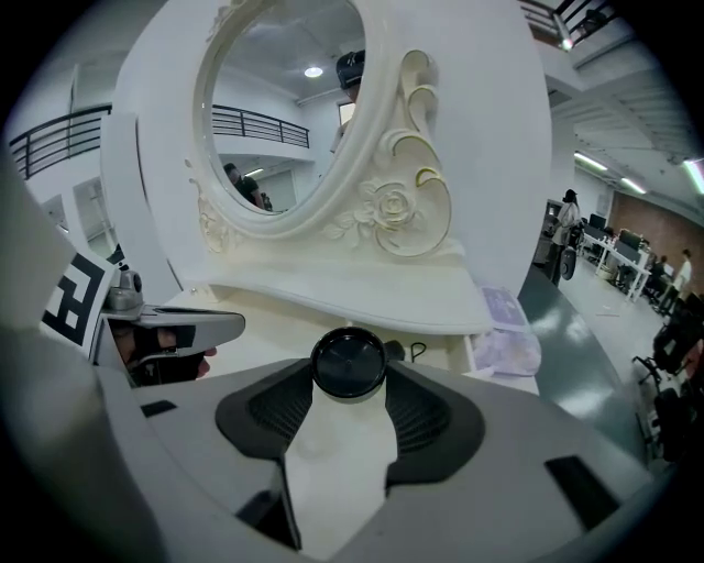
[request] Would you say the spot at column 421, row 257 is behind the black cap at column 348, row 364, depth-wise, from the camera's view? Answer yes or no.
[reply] yes
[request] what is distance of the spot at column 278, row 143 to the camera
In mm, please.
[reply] about 3605mm
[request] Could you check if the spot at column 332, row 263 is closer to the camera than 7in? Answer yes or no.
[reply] no
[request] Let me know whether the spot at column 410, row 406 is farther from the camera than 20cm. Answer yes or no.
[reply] no
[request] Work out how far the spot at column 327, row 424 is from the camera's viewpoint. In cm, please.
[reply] about 15.3cm
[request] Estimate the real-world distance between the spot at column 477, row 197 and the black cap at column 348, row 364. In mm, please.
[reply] about 284mm
